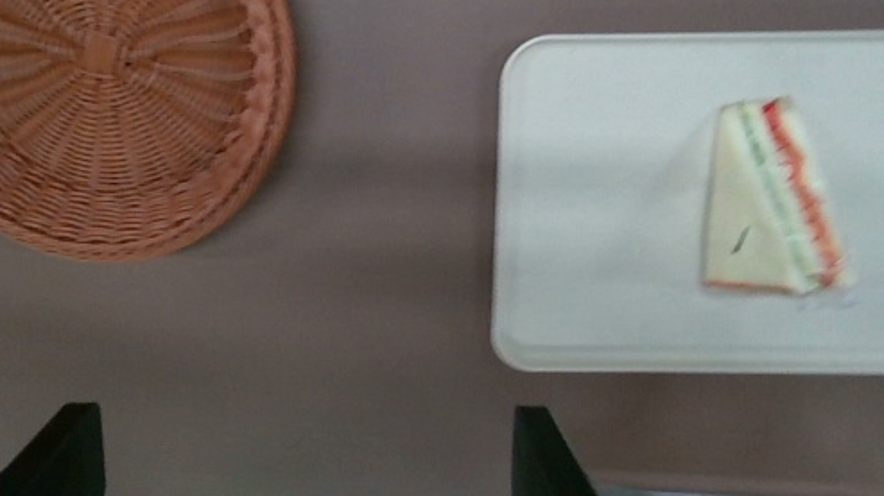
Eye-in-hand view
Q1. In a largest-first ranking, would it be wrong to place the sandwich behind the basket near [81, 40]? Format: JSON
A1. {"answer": "no"}

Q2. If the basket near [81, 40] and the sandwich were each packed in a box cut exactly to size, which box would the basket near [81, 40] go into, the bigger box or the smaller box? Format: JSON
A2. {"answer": "the bigger box"}

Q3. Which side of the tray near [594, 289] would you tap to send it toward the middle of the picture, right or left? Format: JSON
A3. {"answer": "right"}

